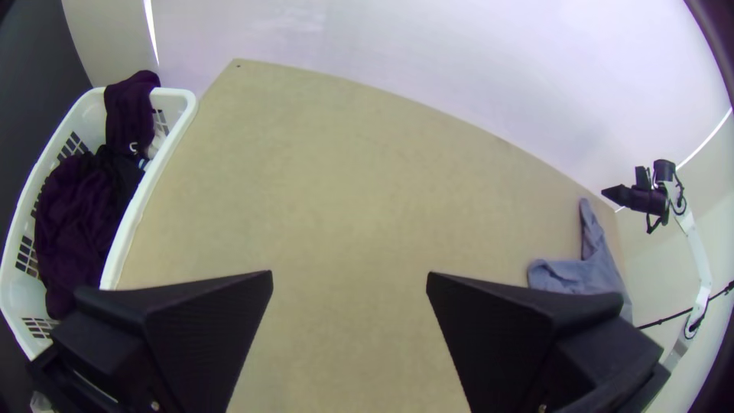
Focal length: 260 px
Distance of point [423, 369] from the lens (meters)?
Looks like 0.273 m.
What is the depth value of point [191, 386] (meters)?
Roughly 0.048 m from the viewpoint.
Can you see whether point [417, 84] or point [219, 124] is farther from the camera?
My answer is point [417, 84].
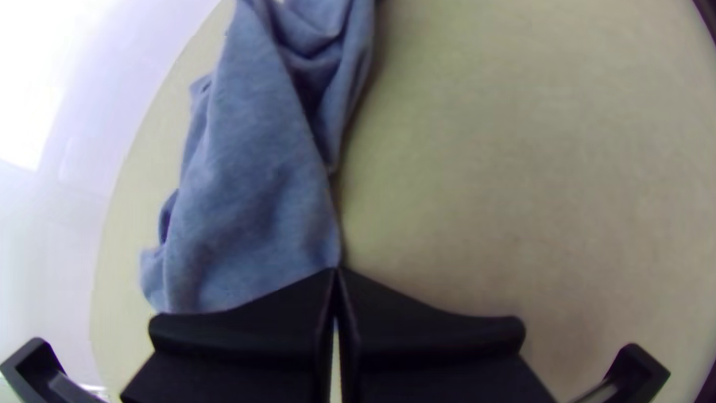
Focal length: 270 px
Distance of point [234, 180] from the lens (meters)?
Looks like 0.098 m.
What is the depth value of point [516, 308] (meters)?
Roughly 0.073 m from the viewpoint.
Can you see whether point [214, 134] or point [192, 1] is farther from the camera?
My answer is point [192, 1].
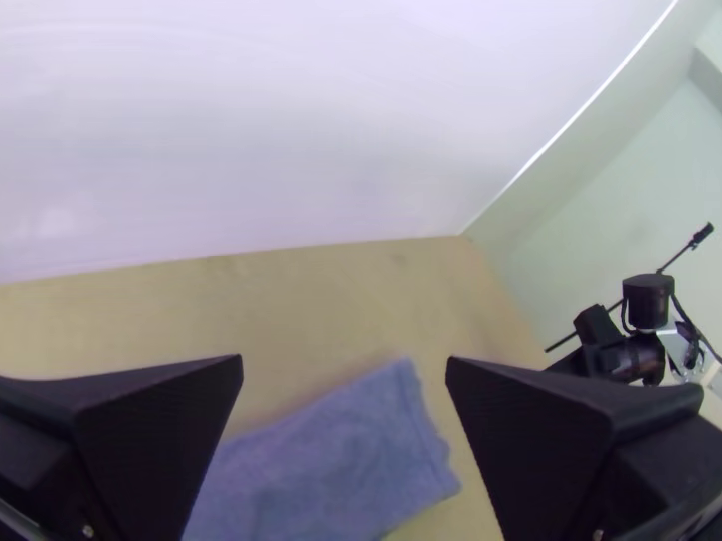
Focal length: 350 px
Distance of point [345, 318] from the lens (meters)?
Looks like 0.443 m.
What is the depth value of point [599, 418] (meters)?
Roughly 0.045 m from the viewpoint.
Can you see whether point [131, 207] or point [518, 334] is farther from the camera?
My answer is point [518, 334].
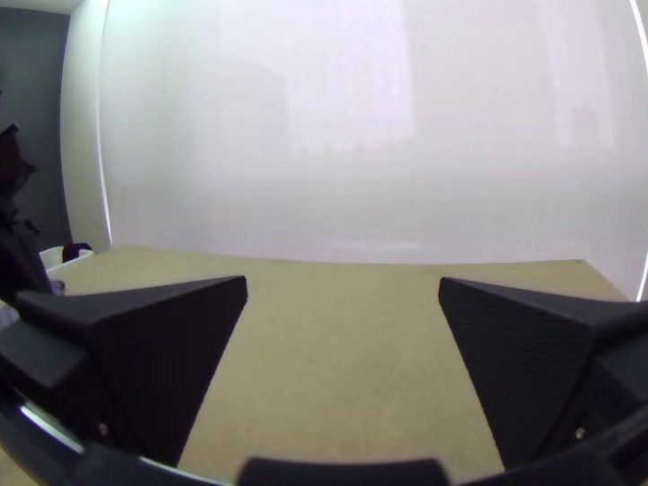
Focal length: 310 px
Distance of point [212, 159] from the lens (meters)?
Looks like 0.797 m.
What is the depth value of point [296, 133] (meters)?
Roughly 0.694 m from the viewpoint.
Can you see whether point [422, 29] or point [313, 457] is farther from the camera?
My answer is point [422, 29].
